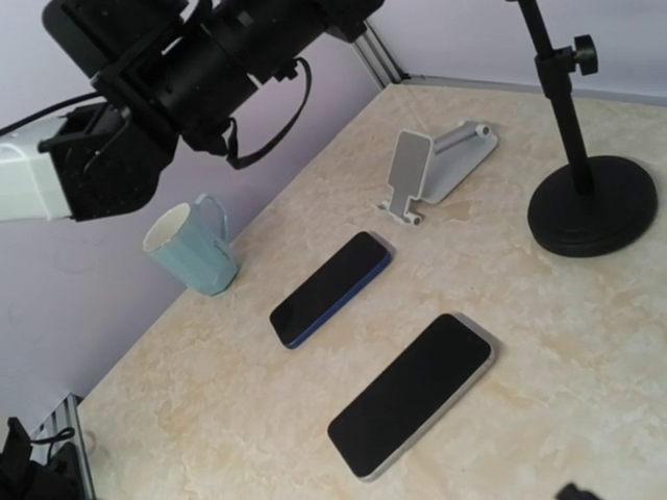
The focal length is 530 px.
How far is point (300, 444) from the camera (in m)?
0.450
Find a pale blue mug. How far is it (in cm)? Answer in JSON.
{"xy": [195, 254], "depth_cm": 65.2}
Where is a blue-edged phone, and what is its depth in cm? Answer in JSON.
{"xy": [360, 260], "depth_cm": 56.2}
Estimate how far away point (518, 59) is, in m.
0.623
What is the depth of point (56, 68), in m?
0.631
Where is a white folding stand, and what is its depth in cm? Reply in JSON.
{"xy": [420, 161], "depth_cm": 54.6}
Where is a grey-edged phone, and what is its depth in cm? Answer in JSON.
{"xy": [448, 358], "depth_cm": 41.1}
